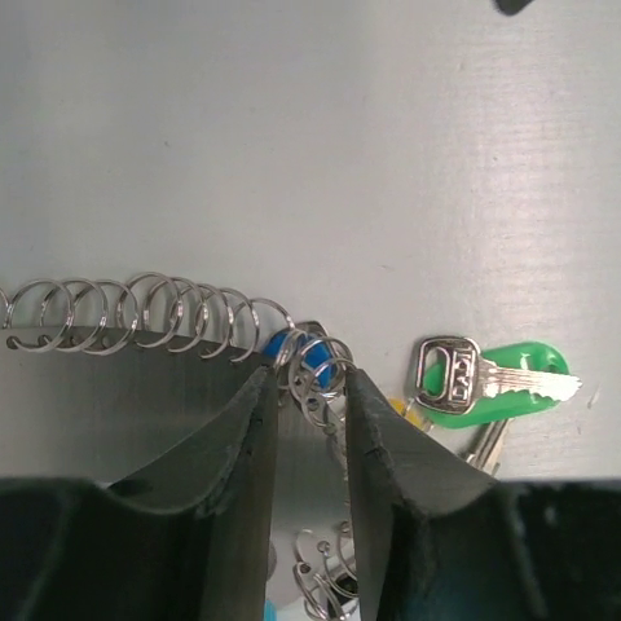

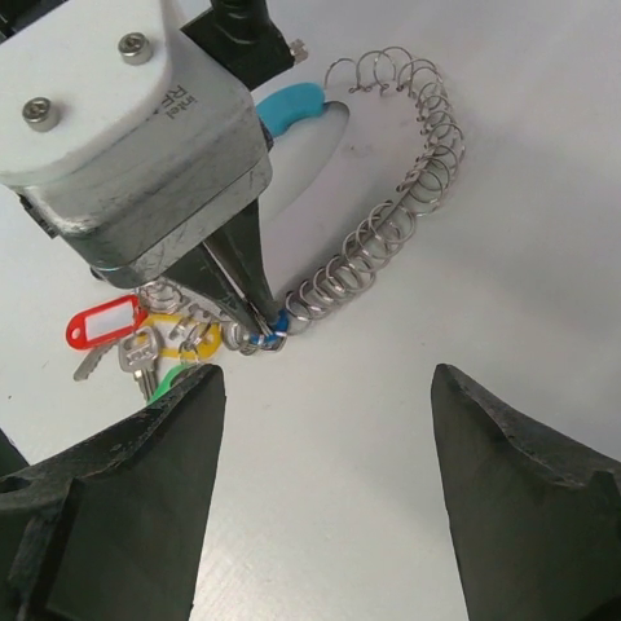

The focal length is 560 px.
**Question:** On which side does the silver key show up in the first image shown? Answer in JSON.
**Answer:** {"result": "right"}

